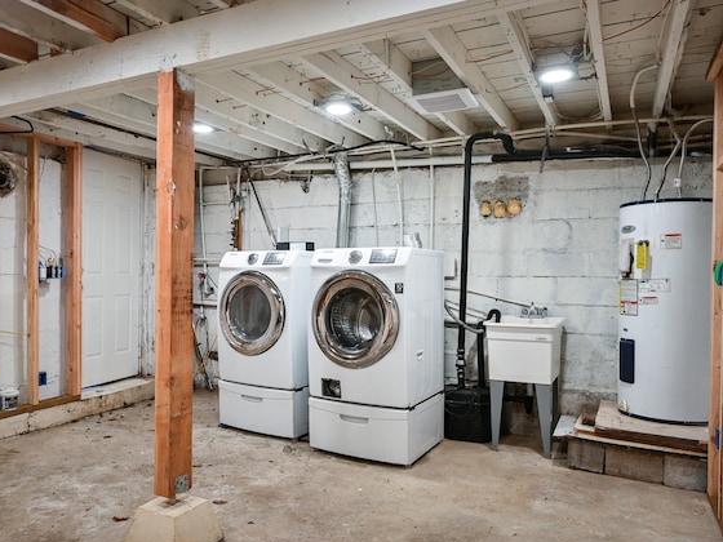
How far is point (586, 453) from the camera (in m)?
3.504
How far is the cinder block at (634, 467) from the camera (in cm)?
337.1
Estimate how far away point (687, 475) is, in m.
3.221
